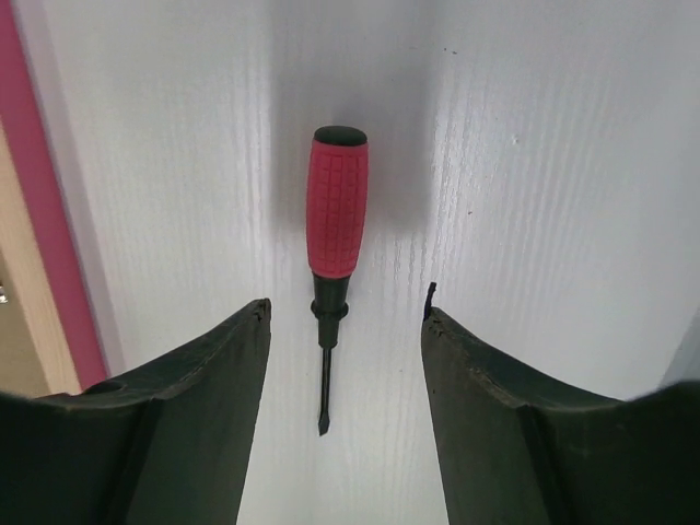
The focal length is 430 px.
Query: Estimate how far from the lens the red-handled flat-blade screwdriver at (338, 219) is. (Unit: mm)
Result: 146mm
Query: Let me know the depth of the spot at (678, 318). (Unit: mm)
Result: 197mm
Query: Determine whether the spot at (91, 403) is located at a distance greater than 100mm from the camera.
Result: no
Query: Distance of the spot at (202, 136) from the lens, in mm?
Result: 159mm
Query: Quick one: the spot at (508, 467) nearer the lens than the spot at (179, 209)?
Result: yes
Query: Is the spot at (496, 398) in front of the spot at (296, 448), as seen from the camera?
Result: yes
